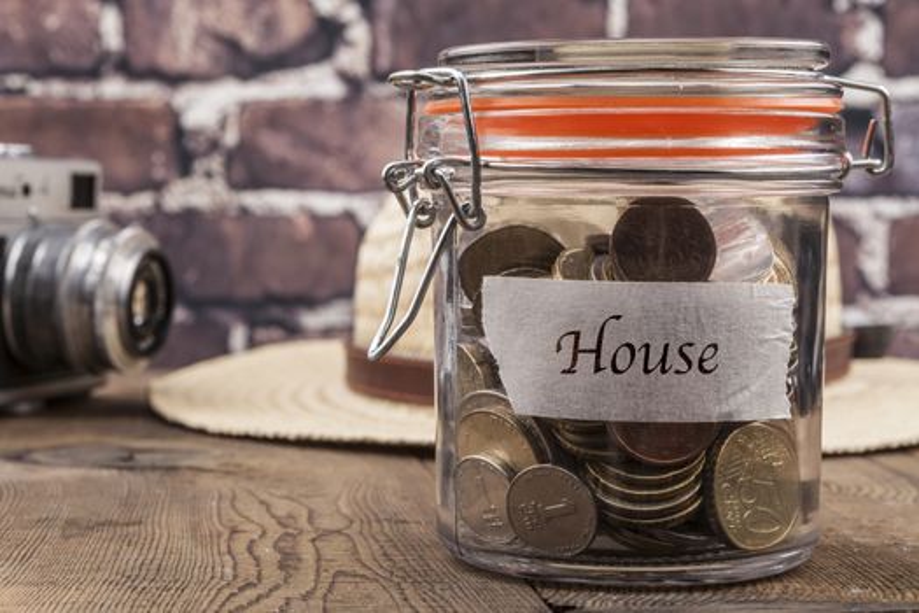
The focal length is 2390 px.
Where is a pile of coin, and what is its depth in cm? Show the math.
Pixel: (618, 457)
Edge pixels: (625, 209), (625, 549)
Size in the image = 549 - 209 = 340 px
True size: about 6.9 cm
Depth = focal length * true size / size in the image = 2390 * 6.9 / 340 = 48.5 cm
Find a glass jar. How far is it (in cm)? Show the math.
Pixel: (627, 302)
Edge pixels: (627, 44), (627, 580)
Size in the image = 580 - 44 = 536 px
True size: about 11.0 cm
Depth = focal length * true size / size in the image = 2390 * 11.0 / 536 = 49.0 cm
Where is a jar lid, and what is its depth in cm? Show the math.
Pixel: (646, 105)
Edge pixels: (422, 98), (839, 109)
Size in the image = sqrt((839 - 422)^2 + (109 - 98)^2) = 417 px
True size: about 8.6 cm
Depth = focal length * true size / size in the image = 2390 * 8.6 / 417 = 49.3 cm
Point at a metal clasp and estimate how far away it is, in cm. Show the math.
Pixel: (424, 209)
Edge pixels: (382, 356), (448, 69)
Size in the image = sqrt((448 - 382)^2 + (356 - 69)^2) = 294 px
True size: about 6.3 cm
Depth = focal length * true size / size in the image = 2390 * 6.3 / 294 = 51.2 cm
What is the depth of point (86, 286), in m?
0.717
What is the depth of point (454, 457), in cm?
51.6
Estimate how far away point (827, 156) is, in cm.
50.9
